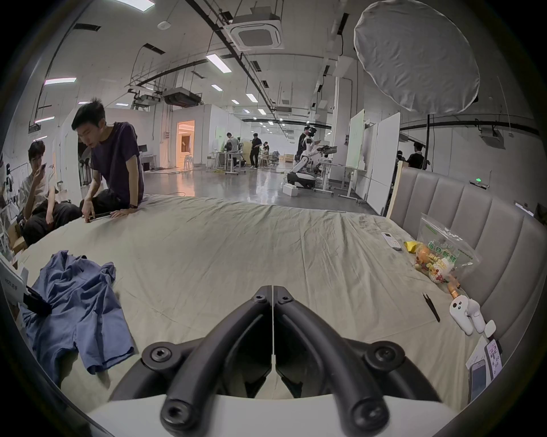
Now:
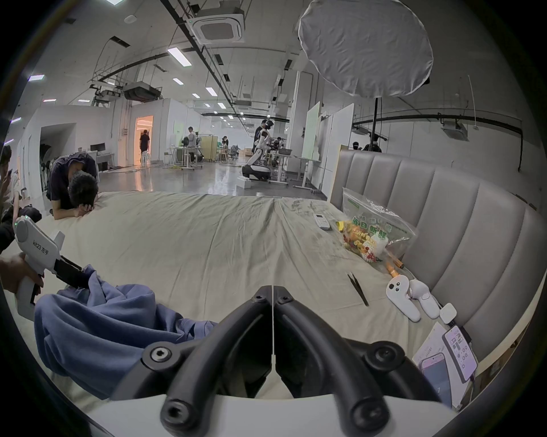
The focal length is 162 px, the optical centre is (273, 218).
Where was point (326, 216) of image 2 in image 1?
[393, 234]
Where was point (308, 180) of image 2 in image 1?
[352, 189]
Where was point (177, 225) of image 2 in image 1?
[257, 241]
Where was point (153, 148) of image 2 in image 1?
[195, 151]
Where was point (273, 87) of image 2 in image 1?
[312, 93]
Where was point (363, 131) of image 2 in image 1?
[404, 137]
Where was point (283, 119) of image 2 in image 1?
[323, 125]
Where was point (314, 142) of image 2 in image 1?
[360, 151]
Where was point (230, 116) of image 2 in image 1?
[270, 122]
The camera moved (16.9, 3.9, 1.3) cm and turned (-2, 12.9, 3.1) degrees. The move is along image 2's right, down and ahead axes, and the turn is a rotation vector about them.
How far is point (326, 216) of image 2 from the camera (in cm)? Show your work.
In image 1: (393, 234)
Lens distortion: too large to triangulate
Depth ≈ 75.4 cm
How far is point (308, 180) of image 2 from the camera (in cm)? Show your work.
In image 1: (352, 189)
Lens distortion: too large to triangulate
Depth ≈ 435.9 cm
